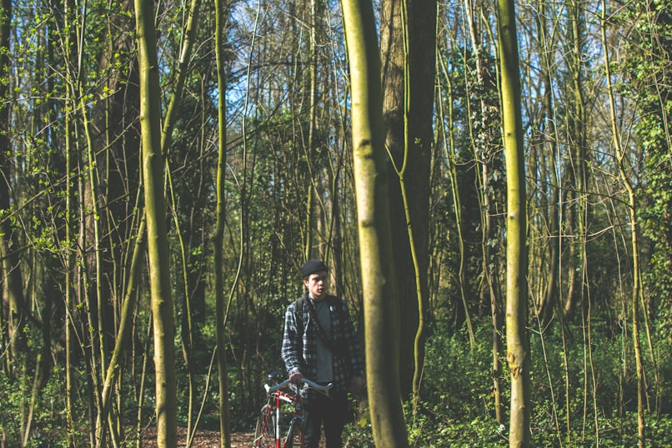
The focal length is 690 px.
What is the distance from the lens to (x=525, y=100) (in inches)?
473

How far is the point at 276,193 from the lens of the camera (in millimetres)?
10689

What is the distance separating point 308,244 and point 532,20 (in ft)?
23.6

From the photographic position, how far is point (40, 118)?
8287 millimetres

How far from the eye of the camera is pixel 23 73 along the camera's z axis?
468cm

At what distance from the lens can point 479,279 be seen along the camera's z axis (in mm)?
11555

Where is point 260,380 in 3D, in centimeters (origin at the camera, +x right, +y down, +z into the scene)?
(-95, 197, 865)

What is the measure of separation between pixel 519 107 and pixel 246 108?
9.22ft

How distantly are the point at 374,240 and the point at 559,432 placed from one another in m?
4.75

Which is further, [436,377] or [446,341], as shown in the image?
[446,341]

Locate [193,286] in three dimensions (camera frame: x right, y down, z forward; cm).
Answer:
(-183, 80, 883)

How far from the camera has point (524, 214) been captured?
7.96ft

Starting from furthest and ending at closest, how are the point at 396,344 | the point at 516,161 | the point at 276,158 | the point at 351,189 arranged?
the point at 351,189 > the point at 276,158 > the point at 516,161 > the point at 396,344

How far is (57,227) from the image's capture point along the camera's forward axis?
17.0 feet

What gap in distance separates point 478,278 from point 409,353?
4.90m

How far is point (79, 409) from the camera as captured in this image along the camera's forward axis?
652cm

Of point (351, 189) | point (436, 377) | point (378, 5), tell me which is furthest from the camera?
point (378, 5)

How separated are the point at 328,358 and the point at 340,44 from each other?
686 centimetres

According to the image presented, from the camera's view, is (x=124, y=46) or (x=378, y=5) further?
(x=378, y=5)

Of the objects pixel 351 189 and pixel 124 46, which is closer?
pixel 124 46

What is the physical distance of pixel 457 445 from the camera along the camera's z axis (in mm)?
5980

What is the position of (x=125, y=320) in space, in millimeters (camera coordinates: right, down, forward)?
(-1154, 530, 3770)

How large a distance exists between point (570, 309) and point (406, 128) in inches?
555
